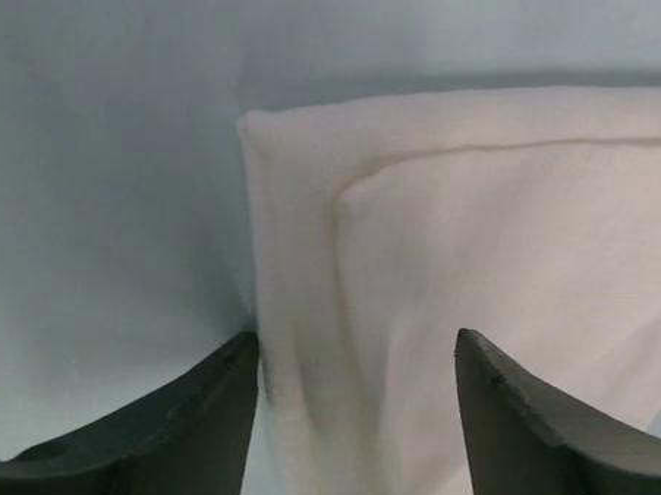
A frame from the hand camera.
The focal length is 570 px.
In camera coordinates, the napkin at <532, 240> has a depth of 16.2 cm.
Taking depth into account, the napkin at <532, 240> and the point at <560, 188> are 1.8 cm apart.
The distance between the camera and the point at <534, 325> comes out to 19.1 cm.
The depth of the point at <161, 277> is 12.8 cm.
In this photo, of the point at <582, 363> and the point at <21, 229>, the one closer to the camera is the point at <21, 229>.
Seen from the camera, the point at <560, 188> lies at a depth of 15.2 cm.
